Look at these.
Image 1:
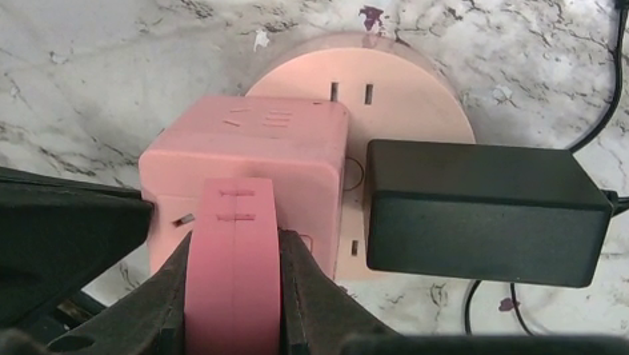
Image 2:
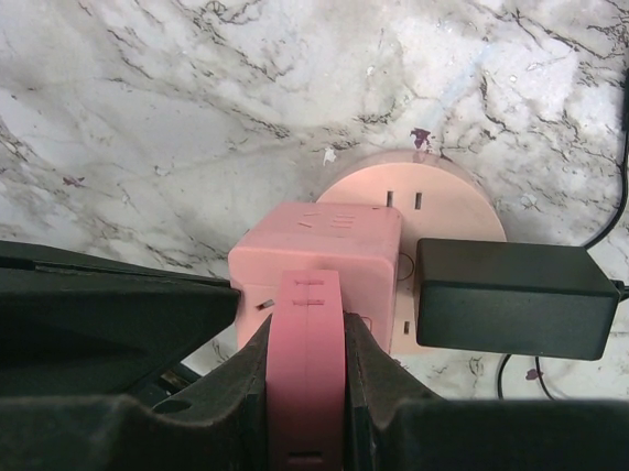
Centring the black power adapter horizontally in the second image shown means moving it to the left.
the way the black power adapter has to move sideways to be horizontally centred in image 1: left.
